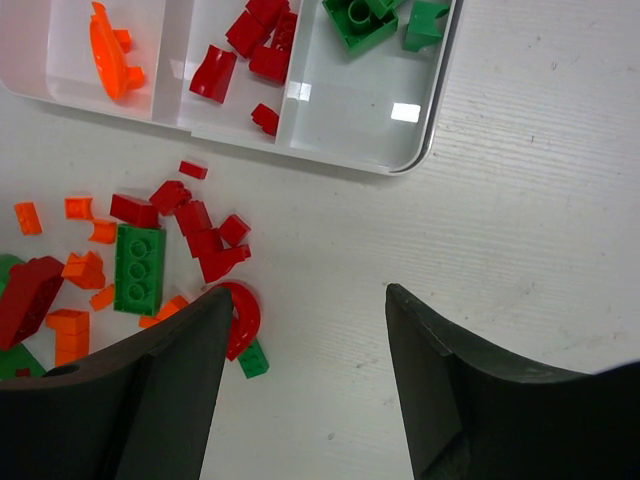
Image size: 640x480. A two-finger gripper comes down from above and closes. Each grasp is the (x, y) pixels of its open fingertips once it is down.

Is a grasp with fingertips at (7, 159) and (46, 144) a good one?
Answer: No

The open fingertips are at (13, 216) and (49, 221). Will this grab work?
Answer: Yes

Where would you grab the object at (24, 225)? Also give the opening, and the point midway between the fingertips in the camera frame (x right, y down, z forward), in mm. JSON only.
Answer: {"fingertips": [[14, 223], [48, 214]], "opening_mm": 30, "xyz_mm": [-218, -18, 293]}

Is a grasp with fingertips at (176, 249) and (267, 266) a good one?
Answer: Yes

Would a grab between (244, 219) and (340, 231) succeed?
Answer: No

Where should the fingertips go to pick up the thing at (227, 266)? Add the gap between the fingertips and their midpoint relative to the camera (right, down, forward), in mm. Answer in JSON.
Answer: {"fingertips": [[155, 182], [229, 283]], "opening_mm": 87, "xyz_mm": [-90, -7, 276]}

